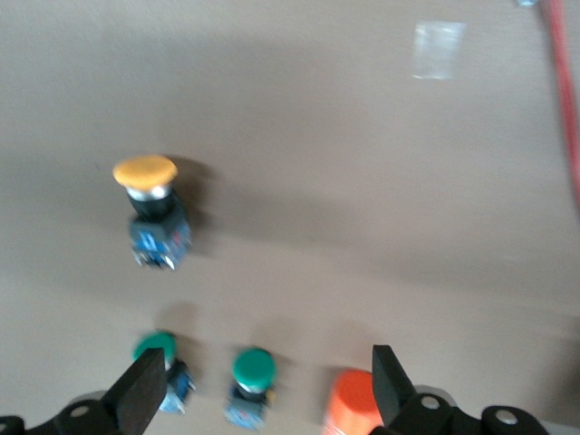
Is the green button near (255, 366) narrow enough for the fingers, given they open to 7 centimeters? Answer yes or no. Yes.
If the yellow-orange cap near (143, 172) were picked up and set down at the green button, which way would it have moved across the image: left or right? right
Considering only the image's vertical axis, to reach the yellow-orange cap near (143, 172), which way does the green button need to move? up
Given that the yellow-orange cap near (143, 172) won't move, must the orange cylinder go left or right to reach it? left
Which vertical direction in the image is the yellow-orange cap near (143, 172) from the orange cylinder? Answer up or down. up
